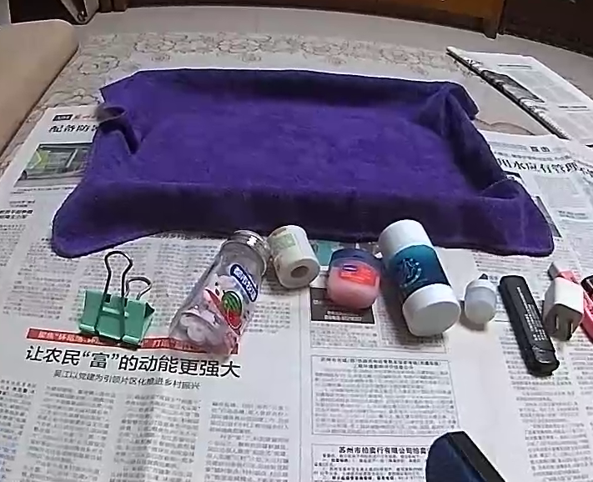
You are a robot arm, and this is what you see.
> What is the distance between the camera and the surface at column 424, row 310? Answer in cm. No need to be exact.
31 cm
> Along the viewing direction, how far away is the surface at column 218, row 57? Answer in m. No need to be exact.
0.63 m
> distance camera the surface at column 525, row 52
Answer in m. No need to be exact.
2.16 m
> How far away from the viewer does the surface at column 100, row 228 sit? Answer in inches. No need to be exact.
14 in
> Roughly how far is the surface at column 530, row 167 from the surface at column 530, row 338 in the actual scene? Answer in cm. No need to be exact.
25 cm
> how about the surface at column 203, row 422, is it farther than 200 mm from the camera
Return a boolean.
true
